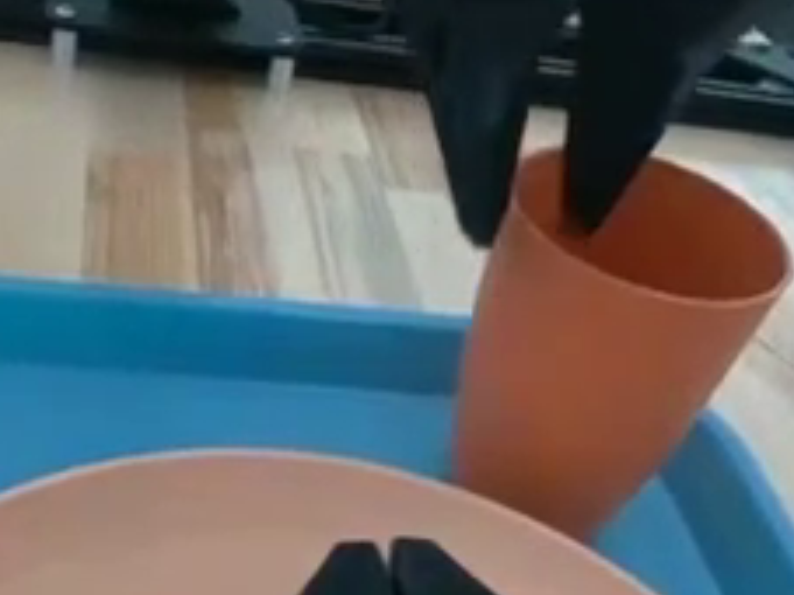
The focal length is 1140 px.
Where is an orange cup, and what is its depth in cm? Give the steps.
Location: (617, 309)
Opposite edges: (480, 284), (713, 390)
Span in pixels = sqrt((713 - 480)^2 + (390 - 284)^2) = 256 px
Real span: about 6.8 cm
Distance from the camera = focal length * real span / span in pixels = 1140 * 6.8 / 256 = 30.3 cm
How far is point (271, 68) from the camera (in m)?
0.558
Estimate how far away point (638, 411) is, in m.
0.304
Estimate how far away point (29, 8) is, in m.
0.546
